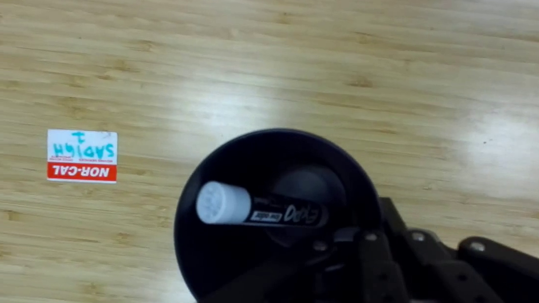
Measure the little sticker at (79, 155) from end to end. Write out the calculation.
Real span ≈ 5.1 cm
Edges: (47, 154), (117, 157)
Span in pixels = √((117 - 47)² + (157 - 154)²) = 70 px
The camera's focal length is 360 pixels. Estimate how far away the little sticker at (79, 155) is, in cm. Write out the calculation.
Depth = focal length · real span / span in pixels = 360 · 5.1 / 70 = 26.2 cm
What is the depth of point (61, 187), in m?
0.265
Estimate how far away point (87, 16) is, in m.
0.259
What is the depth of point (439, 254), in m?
0.115
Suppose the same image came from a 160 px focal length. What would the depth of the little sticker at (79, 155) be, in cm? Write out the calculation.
Depth = focal length · real span / span in pixels = 160 · 5.1 / 70 = 11.7 cm
